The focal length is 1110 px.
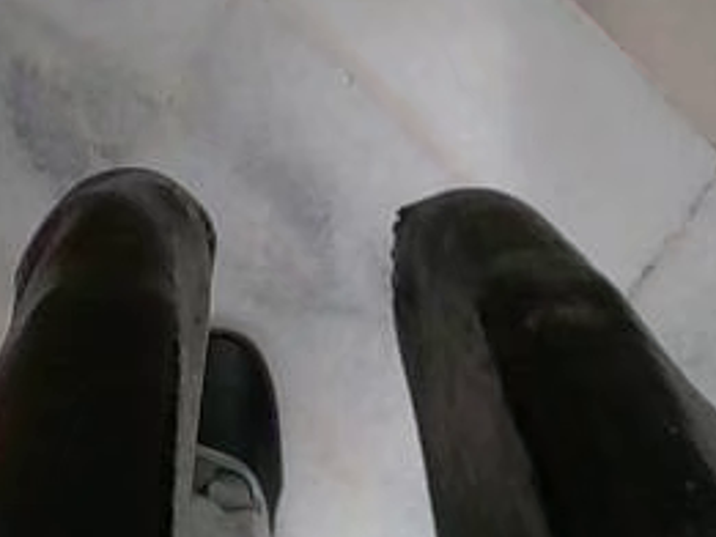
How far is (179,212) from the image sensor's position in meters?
0.084

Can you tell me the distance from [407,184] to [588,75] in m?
0.128

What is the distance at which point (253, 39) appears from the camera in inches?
25.72

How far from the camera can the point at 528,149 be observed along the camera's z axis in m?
0.666

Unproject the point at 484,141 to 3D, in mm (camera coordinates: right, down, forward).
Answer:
(74, -78, 669)

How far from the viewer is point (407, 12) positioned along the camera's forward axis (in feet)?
2.160

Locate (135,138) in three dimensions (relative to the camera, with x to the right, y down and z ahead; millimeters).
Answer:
(-132, -78, 638)

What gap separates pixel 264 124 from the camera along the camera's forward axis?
2.151ft

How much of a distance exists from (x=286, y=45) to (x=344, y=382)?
203 mm

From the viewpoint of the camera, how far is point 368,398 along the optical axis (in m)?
0.654

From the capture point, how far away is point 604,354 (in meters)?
0.071

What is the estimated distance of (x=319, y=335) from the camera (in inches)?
25.62

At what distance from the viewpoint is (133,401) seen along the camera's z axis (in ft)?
0.215

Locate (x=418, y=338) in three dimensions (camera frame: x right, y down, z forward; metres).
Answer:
(0.005, 0.006, 0.094)

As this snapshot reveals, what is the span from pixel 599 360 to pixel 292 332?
583 millimetres
